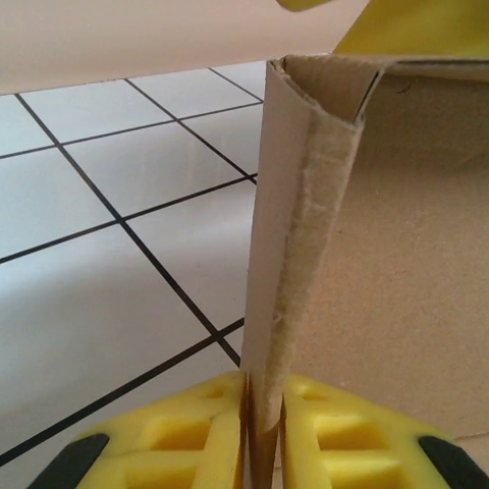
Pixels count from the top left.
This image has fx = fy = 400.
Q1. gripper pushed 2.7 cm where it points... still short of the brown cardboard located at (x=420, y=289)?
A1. yep

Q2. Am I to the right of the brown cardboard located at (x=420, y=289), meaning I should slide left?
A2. nope

